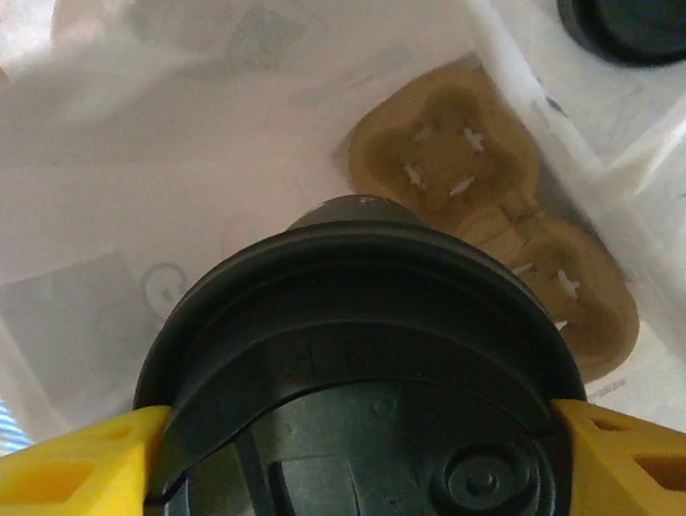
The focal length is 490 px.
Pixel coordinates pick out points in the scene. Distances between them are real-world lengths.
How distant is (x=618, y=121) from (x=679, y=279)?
0.363 ft

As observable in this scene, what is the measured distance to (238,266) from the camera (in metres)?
0.085

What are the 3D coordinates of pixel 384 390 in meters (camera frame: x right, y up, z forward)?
(0.006, -0.020, 0.074)

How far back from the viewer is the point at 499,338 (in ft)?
0.270

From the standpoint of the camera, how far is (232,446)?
0.075 metres

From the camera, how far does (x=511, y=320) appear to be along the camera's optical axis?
8.8cm

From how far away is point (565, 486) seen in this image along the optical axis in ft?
0.264

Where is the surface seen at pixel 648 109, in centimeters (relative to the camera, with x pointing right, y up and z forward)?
(18.9, 9.2, 29.5)

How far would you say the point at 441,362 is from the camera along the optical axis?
2.91 inches

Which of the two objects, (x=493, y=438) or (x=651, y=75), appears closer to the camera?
(x=493, y=438)

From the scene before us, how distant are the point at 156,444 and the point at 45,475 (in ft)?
0.052

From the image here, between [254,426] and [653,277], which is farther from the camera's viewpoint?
[653,277]

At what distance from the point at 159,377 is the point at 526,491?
0.217 ft

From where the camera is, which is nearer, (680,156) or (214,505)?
(214,505)

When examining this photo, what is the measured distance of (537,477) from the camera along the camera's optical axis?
7.7 cm

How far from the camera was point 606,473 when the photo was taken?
0.220 ft

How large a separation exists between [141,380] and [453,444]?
58mm

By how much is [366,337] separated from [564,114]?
0.299 metres

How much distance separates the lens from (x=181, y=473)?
0.249 feet

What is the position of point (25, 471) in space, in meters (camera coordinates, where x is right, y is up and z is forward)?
(-0.046, -0.031, 0.072)

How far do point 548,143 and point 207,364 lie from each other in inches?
12.06
